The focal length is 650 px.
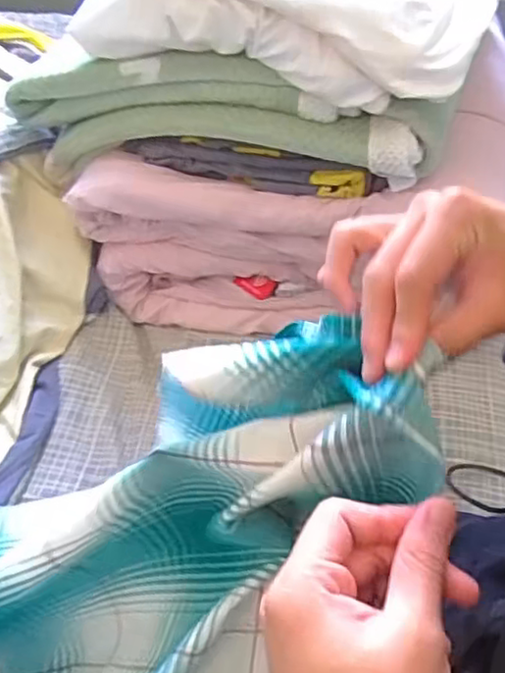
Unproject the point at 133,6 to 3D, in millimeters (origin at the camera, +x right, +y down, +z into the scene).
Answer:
(-123, -343, 650)

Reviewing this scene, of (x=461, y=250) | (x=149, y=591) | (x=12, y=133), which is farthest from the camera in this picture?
(x=12, y=133)

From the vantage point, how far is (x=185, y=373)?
1.215 feet

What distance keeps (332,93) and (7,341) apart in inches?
18.50

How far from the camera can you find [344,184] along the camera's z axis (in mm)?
692

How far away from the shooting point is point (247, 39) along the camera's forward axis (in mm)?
614

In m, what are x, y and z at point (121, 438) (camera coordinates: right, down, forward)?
(-0.149, 0.112, 0.772)

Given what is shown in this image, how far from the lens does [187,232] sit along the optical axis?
0.77 meters

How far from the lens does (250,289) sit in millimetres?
811

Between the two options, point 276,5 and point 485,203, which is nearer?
point 485,203

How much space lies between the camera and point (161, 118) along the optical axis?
706 mm

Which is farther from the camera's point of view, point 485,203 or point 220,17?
point 220,17

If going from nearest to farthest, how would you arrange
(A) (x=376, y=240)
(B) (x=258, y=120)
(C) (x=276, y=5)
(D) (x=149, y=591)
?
(A) (x=376, y=240)
(D) (x=149, y=591)
(C) (x=276, y=5)
(B) (x=258, y=120)

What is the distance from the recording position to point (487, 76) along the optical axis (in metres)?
0.82

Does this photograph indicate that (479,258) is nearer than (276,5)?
Yes

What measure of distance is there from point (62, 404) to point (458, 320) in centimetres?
57.4

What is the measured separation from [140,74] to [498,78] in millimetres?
483

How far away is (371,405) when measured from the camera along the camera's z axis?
299 millimetres

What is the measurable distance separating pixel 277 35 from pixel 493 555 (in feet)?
1.57

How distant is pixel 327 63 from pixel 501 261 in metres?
0.37

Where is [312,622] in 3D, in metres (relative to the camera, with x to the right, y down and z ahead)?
(0.023, 0.104, 0.254)

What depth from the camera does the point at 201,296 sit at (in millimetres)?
826

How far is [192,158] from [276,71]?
15.3 centimetres
